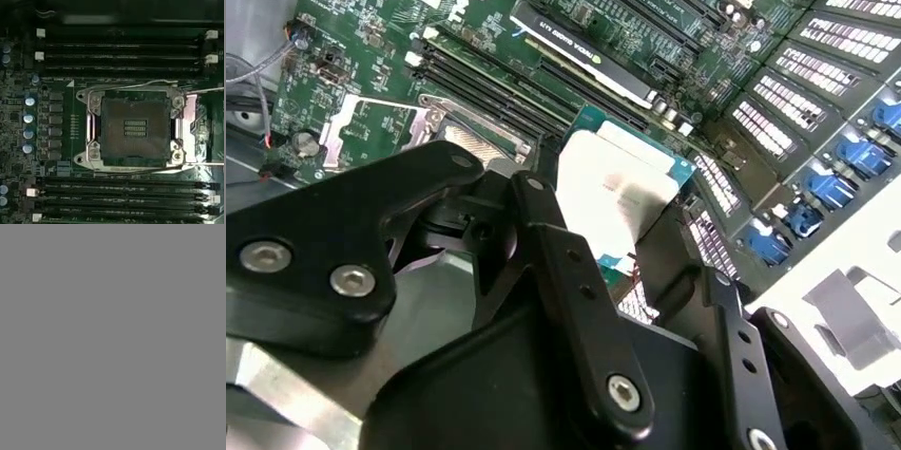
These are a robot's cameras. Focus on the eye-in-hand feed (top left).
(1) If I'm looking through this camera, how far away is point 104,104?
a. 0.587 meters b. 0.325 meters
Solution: b
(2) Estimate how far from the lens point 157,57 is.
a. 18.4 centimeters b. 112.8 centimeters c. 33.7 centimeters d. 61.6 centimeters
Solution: c
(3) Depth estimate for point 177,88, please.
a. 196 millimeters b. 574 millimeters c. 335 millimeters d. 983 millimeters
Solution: c
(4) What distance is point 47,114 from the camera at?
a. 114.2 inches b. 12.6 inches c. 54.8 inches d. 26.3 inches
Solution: b
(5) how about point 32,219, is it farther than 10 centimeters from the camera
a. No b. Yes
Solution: b
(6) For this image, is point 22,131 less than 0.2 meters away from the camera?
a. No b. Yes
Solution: a
